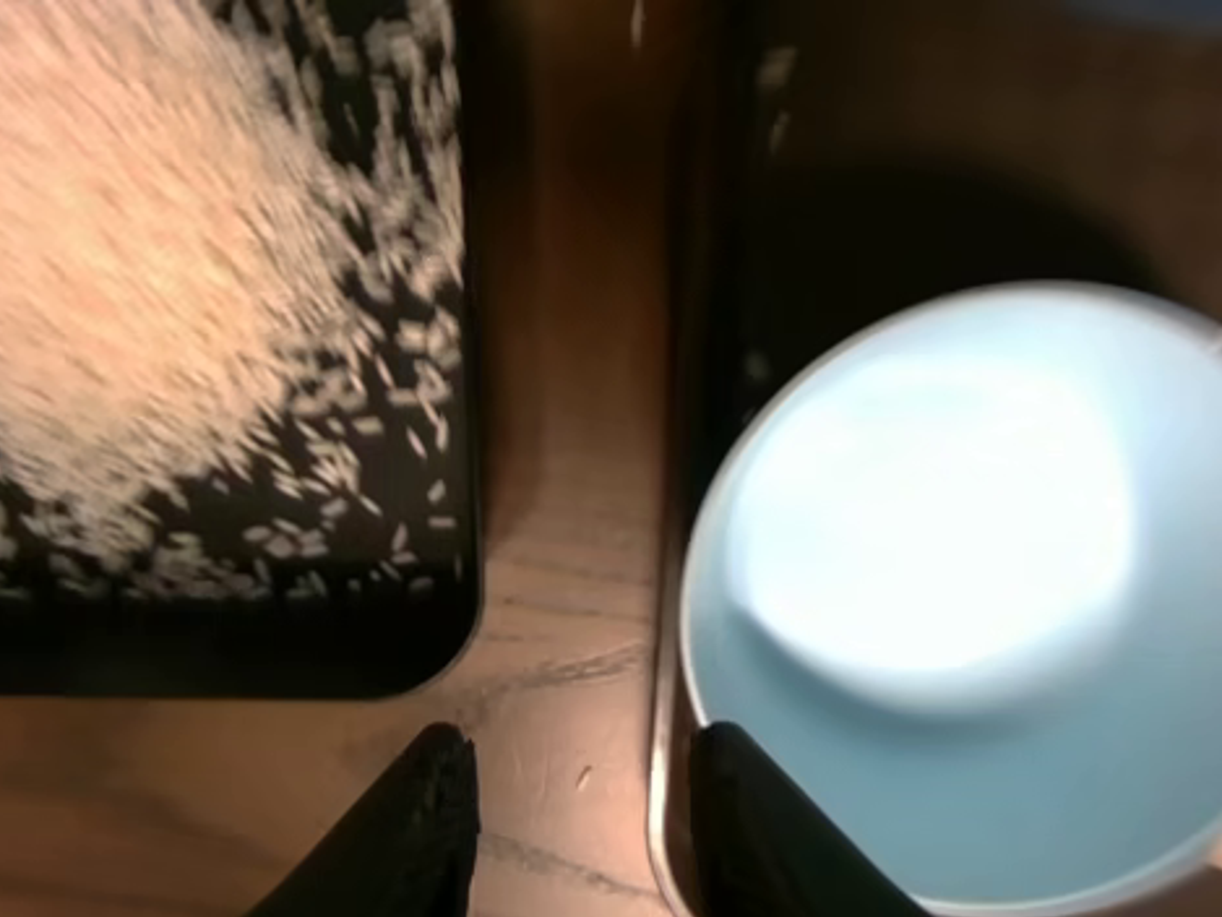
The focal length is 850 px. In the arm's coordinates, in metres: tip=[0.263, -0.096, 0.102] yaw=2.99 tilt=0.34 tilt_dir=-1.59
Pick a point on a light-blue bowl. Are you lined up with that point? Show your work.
Light-blue bowl: pixel (1030, 808)
Going straight down, the gripper lands at: (589, 553)
Error right in the picture: about 0.093 m
Error up in the picture: about -0.044 m
Picture right, in the arm's axes = (cos(yaw), sin(yaw)) = (cos(2.99), sin(2.99)) = (-0.989, 0.151)
Picture up, in the arm's axes = (-sin(yaw), cos(yaw)) = (-0.151, -0.989)
Move = error right * picture right + error up * picture up = 0.093 * (-0.989, 0.151) + (-0.044) * (-0.151, -0.989) = (-0.085, 0.058) m
Target = tip + move = (0.263, -0.096) + (-0.085, 0.058) = (0.178, -0.038) m
Distance to move = sqrt((-0.085)^2 + 0.058^2) = 0.103 m
Lined up (within 0.02 m)? 0.103 >= 0.02, so no
